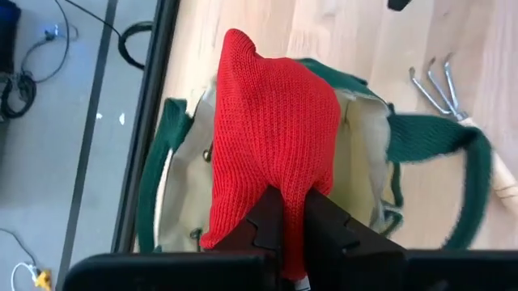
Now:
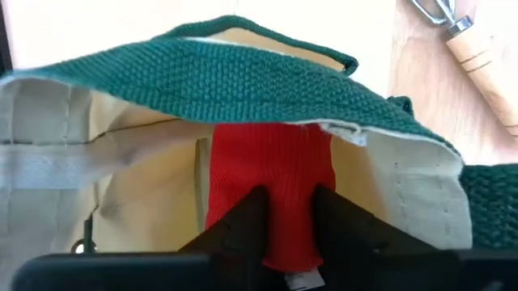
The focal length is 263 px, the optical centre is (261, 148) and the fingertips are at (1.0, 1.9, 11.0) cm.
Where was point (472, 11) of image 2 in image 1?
[470, 109]
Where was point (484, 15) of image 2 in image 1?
[481, 112]
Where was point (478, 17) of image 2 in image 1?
[474, 113]
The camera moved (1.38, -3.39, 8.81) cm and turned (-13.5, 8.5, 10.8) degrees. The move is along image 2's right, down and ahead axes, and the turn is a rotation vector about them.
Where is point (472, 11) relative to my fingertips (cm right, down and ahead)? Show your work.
Same point in image 1: (470, 109)
Lens distortion: small
Corrected for the turn = (470, 109) rotated by (13.5, -8.5, -10.8) degrees = (410, 14)
Shift in x = 410 - 472 = -62 px
Pixels from centre = 410 - 261 = 149 px
Depth = (focal length · move right - pixels from centre · move ahead) / shift = (263 · 1.38 - 149 · 8.81) / (-62) = (362.94 - 1312.69) / (-62) = -949.75 / (-62) = 15.3 cm
Right of the camera ≈ 12.5 cm
Down from the camera ≈ -8.1 cm
Offset = (right, down, depth) - fingertips = (12.5, -8.1, 15.3) - (1.0, 1.9, 11.0) = (11.5, -10.0, 4.3) cm
Would the fingertips close on that exact spot? no
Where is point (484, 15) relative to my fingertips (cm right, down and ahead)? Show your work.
Same point in image 1: (481, 112)
Lens distortion: small
Corrected for the turn = (481, 112) rotated by (13.5, -8.5, -10.8) degrees = (420, 16)
Shift in x = 420 - 484 = -64 px
Pixels from centre = 420 - 261 = 159 px
Depth = (focal length · move right - pixels from centre · move ahead) / shift = (263 · 1.38 - 159 · 8.81) / (-64) = (362.94 - 1400.79) / (-64) = -1037.85 / (-64) = 16.2 cm
Right of the camera ≈ 13.9 cm
Down from the camera ≈ -8.3 cm
Offset = (right, down, depth) - fingertips = (13.9, -8.3, 16.2) - (1.0, 1.9, 11.0) = (12.9, -10.2, 5.2) cm
Would the fingertips close on that exact spot? no
